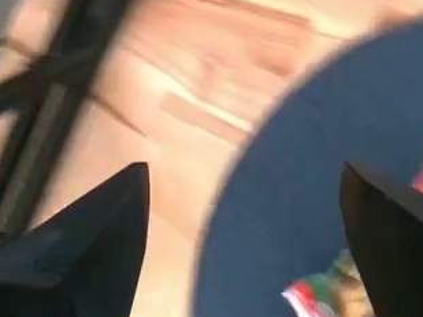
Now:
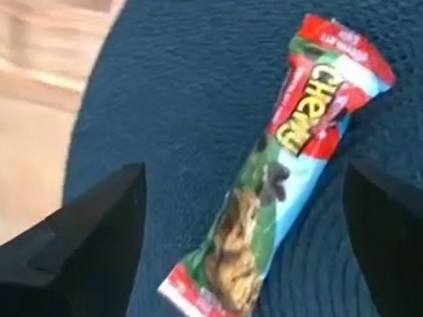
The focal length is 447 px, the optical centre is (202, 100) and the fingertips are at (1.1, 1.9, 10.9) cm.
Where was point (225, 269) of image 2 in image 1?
[346, 291]
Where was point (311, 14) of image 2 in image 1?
out of view
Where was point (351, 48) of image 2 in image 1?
out of view
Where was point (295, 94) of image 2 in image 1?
out of view
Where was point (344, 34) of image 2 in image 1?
out of view
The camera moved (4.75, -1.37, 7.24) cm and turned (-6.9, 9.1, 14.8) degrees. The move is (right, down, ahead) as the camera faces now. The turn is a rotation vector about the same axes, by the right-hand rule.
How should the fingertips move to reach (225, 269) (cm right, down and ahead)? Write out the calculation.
In image 1: (346, 291)
Lens distortion: small
Corrected for the turn = (346, 291) rotated by (6.9, -9.1, -14.8) degrees = (301, 194)
Shift in x = 301 - 225 = 76 px
Pixels from centre = 301 - 202 = 99 px
Depth = (focal length * move right - pixels from centre * move ahead) / shift = (447 * 4.75 - 99 * 7.24) / 76 = (2123.25 - 716.76) / 76 = 1406.49 / 76 = 18.5 cm
Right of the camera = (x - centre x) * depth / focal length = (225 - 202) * 18.5 / 447 = 1.0 cm
Down from the camera = (y - centre y) * depth / focal length = (269 - 100) * 18.5 / 447 = 7.0 cm
From the fingertips = (right, down, depth) - fingertips = (1.0, 7.0, 18.5) - (1.1, 1.9, 10.9) = (-0.1, 5.1, 7.6) cm
Would the fingertips close on that exact spot? no
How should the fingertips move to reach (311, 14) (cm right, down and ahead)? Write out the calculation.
In image 1: out of view, so can't triangulate
Estimated depth ≈ 16.8 cm
Right of the camera = (x - centre x) * depth / focal length = (311 - 202) * 16.8 / 447 = 4.1 cm
Down from the camera = (y - centre y) * depth / focal length = (14 - 100) * 16.8 / 447 = -3.2 cm
From the fingertips = (right, down, depth) - fingertips = (4.1, -3.2, 16.8) - (1.1, 1.9, 10.9) = (3.0, -5.1, 5.9) cm
Would the fingertips close on that exact spot? no
